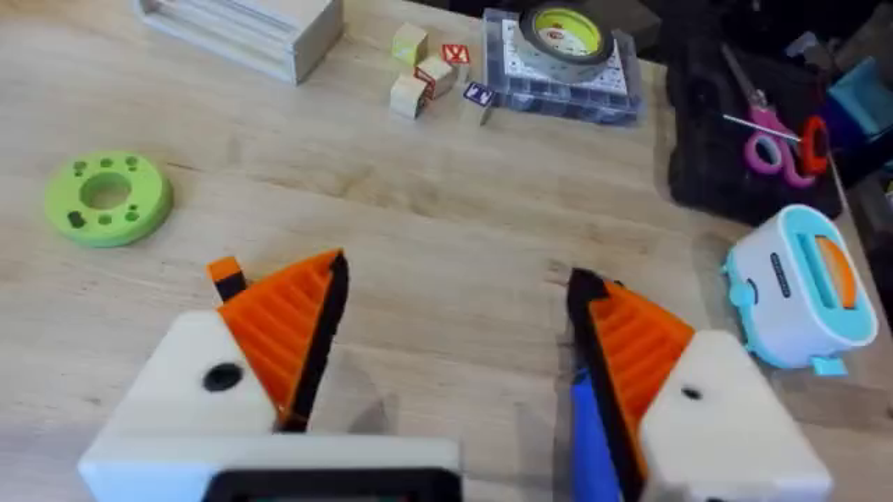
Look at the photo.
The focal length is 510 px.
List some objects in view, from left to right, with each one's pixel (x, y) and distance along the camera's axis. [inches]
- green round disc: [112, 197]; 17.2 in
- wooden letter block: [406, 99]; 21.0 in
- wooden letter block: [410, 42]; 22.5 in
- wooden letter block: [438, 74]; 21.7 in
- wooden letter block: [477, 98]; 21.4 in
- tape roll: [564, 42]; 23.3 in
- blue object: [595, 478]; 14.4 in
- clear plastic organizer box: [616, 96]; 23.0 in
- black tool case: [708, 169]; 20.4 in
- pink scissors: [780, 158]; 20.7 in
- white toy toaster: [797, 290]; 16.8 in
- blue object: [822, 366]; 16.7 in

